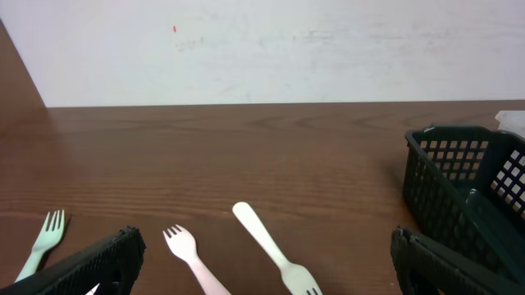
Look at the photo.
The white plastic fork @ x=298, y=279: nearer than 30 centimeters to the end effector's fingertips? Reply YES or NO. YES
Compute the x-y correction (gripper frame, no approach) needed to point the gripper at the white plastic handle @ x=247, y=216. 2.1 centimeters to the left, 14.5 centimeters down
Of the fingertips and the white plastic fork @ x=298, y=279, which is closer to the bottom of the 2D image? the white plastic fork @ x=298, y=279
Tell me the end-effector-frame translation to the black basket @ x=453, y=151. 23.4 centimeters to the right, 7.5 centimeters down, 22.2 centimeters forward
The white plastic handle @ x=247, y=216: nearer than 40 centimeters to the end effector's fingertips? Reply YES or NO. YES
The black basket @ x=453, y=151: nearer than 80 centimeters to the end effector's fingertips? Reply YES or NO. YES
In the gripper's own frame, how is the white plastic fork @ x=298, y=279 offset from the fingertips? 3.2 centimeters to the right, 14.7 centimeters down, 9.8 centimeters forward
